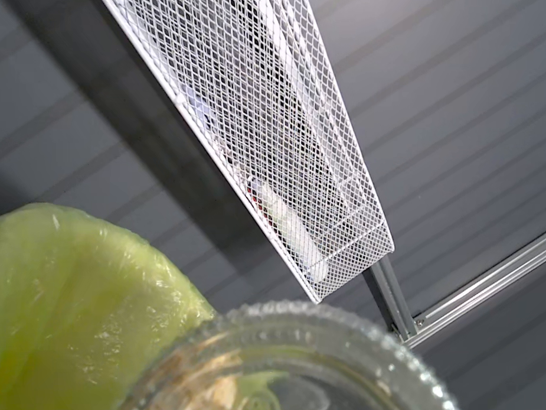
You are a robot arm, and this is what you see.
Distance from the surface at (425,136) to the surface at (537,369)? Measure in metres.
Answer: Roughly 0.443 m.
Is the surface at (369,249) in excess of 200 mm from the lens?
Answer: Yep.
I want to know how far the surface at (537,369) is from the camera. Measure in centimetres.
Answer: Roughly 63.7 cm.
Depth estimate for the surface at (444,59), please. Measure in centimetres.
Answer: Roughly 46.9 cm.
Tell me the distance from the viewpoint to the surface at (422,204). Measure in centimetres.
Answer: Roughly 59.3 cm.
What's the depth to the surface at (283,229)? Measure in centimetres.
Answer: Roughly 41.4 cm.
